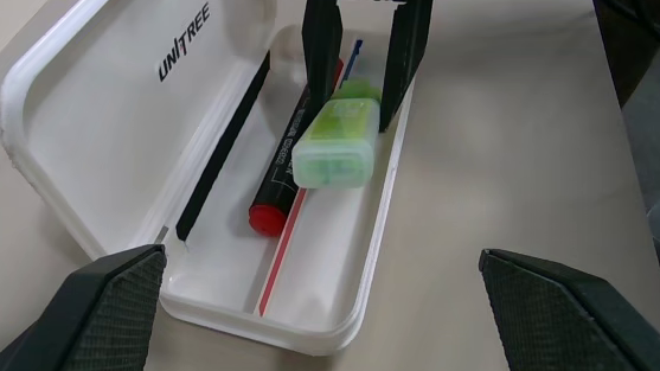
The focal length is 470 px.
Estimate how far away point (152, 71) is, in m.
0.179
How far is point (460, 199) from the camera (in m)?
0.210
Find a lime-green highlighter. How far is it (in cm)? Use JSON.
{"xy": [334, 154], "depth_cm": 16.3}
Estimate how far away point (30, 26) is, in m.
0.329
